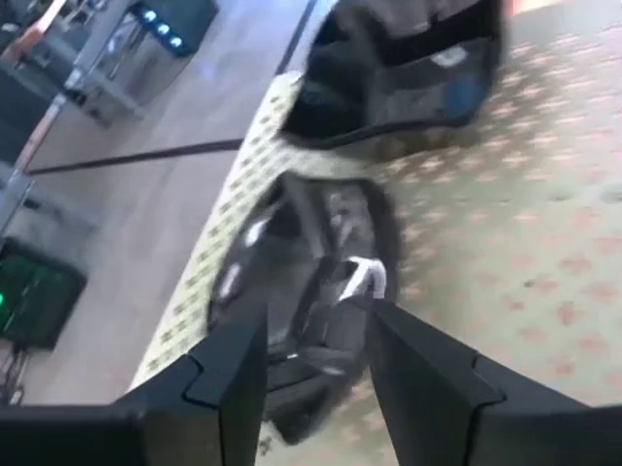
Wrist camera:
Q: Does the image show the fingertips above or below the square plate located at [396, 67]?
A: The fingertips appear below the square plate located at [396, 67] in the image.
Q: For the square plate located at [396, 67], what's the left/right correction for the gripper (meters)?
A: Best guess: 0.045 meters to the right.
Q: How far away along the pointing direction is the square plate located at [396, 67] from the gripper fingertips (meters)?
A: Roughly 0.128 meters.
